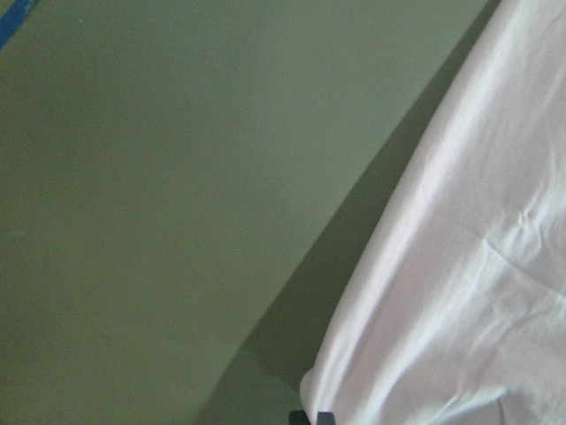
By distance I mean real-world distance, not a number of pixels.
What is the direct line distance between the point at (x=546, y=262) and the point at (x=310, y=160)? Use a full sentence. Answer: The distance separating the point at (x=546, y=262) and the point at (x=310, y=160) is roughly 0.125 m.
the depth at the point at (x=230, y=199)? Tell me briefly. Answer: The point at (x=230, y=199) sits 0.198 m from the camera.
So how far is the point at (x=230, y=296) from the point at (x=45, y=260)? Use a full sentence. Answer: The direct distance between the point at (x=230, y=296) and the point at (x=45, y=260) works out to 0.088 m.
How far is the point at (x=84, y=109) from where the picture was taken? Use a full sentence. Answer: The distance from the camera to the point at (x=84, y=109) is 0.199 m.
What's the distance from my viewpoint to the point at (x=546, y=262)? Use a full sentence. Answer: Relative to the camera, the point at (x=546, y=262) sits at a depth of 0.200 m.
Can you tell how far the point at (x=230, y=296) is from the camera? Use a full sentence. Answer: As far as I can tell, the point at (x=230, y=296) is 0.194 m from the camera.
